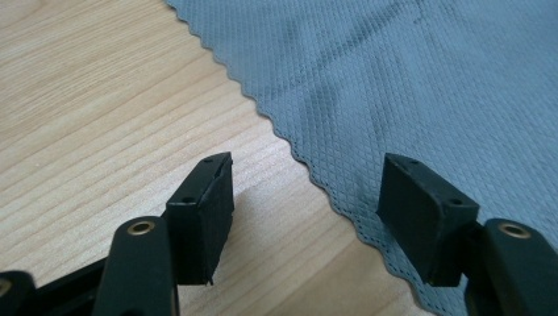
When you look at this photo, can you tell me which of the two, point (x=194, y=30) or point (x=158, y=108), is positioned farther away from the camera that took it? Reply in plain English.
It's point (x=194, y=30).
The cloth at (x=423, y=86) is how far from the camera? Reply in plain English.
I'd estimate 13.3 cm.
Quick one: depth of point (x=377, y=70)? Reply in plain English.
Looks like 13.8 cm.
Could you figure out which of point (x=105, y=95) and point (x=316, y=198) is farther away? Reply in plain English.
Point (x=105, y=95), by depth.
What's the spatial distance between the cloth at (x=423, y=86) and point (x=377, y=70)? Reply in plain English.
2.2 cm
